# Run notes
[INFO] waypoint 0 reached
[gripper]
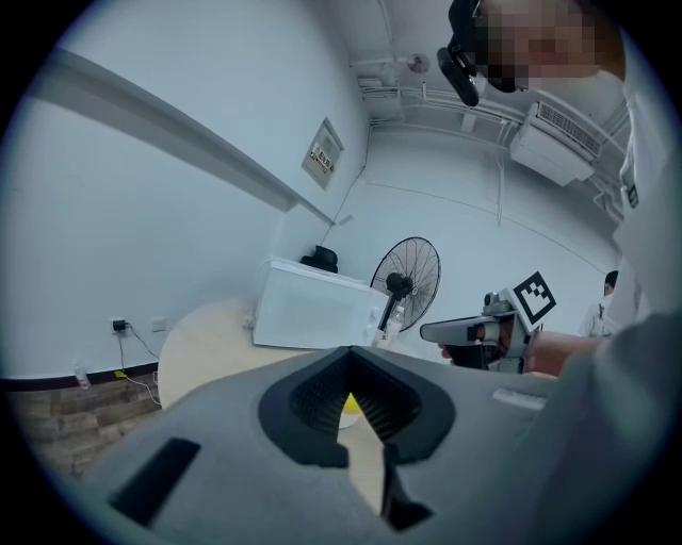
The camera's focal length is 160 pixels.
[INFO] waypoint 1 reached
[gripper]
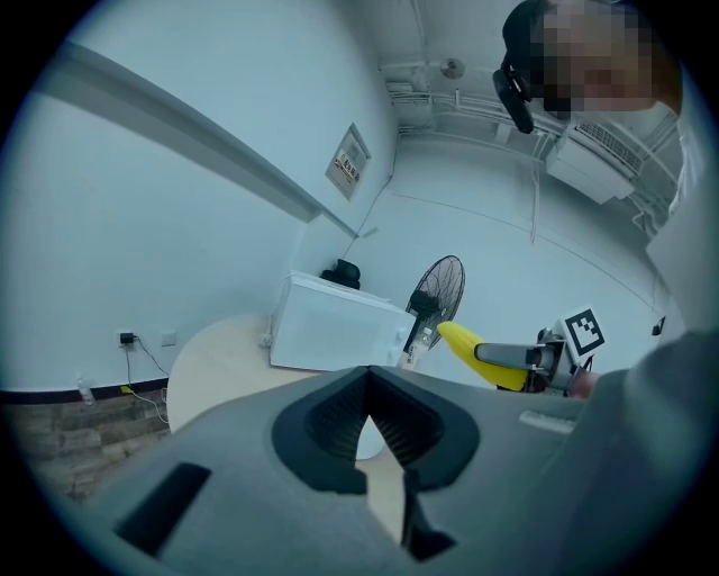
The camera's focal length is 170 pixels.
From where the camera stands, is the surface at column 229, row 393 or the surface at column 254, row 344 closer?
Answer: I'd say the surface at column 229, row 393.
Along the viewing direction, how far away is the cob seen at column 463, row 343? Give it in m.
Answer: Approximately 0.2 m.
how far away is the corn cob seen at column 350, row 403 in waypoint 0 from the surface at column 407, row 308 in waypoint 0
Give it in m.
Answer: Roughly 1.1 m.
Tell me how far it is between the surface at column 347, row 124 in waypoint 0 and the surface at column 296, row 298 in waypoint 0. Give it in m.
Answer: Straight line: 1.9 m.
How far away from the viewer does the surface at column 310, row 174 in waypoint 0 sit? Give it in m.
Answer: I'd say 1.3 m.
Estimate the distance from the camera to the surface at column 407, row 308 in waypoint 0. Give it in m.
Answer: Approximately 1.3 m.
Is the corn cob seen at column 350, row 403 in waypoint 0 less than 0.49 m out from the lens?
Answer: Yep
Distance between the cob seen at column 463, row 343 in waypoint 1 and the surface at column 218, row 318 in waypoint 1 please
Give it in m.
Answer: Roughly 1.3 m.
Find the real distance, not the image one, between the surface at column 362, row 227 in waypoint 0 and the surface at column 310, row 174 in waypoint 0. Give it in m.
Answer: Just about 0.8 m.
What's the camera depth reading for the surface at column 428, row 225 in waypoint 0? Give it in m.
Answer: 1.6 m from the camera.
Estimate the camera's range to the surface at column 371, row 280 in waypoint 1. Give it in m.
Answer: The camera is 1.8 m from the surface at column 371, row 280 in waypoint 1.
